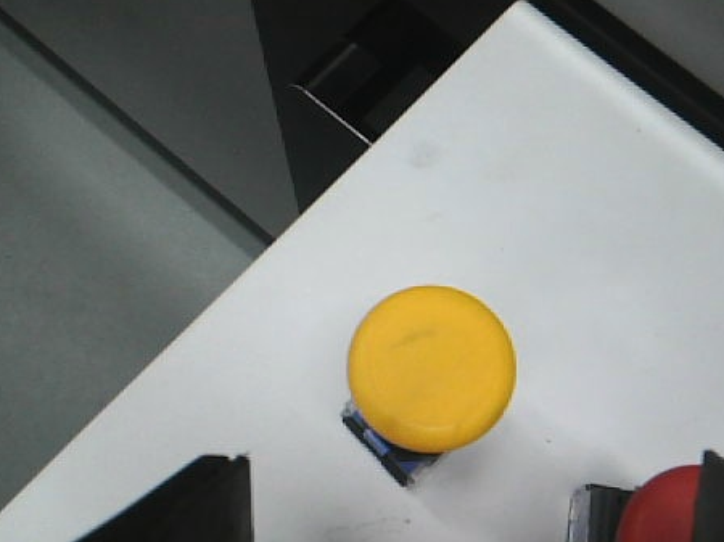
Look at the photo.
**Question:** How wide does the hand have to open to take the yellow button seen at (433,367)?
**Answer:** It measures about 37 mm.

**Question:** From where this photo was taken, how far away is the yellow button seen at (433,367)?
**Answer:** 175 mm or so.

